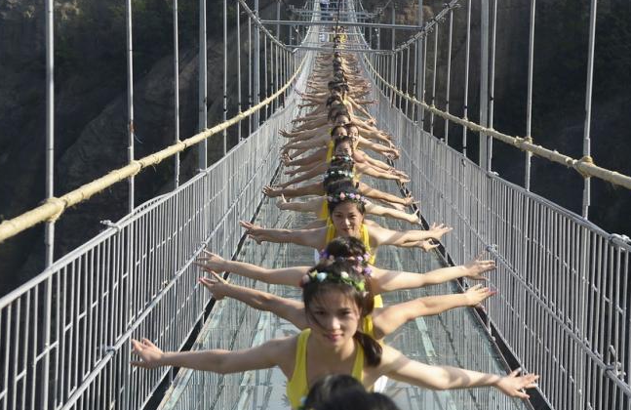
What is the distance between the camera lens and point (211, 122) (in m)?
54.4

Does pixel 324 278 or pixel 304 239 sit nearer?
pixel 324 278

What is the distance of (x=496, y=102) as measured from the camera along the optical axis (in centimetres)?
5512

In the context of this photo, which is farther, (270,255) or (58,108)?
(58,108)

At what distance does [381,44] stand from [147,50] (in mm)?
10553

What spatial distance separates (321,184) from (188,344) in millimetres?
3415

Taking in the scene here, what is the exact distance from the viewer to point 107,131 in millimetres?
55187

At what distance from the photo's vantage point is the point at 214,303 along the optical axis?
961 centimetres

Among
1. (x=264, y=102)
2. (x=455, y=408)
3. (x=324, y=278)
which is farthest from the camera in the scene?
(x=264, y=102)

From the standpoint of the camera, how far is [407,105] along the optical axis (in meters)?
24.1

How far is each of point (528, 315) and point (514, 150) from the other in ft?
141

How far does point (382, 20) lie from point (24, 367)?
4824 centimetres

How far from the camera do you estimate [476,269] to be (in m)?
6.94

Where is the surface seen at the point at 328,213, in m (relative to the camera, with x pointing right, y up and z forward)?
(0.09, -0.06, 8.98)

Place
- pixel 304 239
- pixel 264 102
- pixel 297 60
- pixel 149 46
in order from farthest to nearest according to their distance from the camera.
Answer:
pixel 149 46 → pixel 297 60 → pixel 264 102 → pixel 304 239

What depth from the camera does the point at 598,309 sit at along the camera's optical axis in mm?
5598

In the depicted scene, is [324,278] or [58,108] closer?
[324,278]

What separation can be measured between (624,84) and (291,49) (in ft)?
79.3

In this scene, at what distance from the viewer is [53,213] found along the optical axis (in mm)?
4345

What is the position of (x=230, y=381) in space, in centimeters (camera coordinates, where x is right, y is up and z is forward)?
(-49, -102, 750)

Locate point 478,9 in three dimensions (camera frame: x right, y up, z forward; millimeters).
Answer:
(6779, 8136, 53948)

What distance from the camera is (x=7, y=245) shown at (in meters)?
50.6

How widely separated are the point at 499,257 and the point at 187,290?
2.17 metres
